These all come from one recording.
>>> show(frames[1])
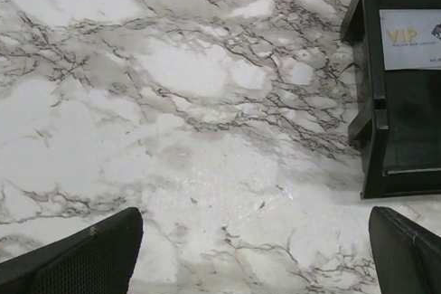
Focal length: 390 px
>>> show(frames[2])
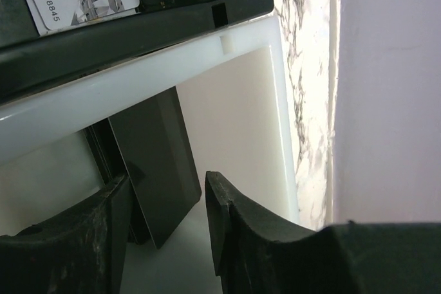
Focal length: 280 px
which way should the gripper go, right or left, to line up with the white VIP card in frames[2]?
left
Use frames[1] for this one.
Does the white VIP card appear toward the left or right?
right
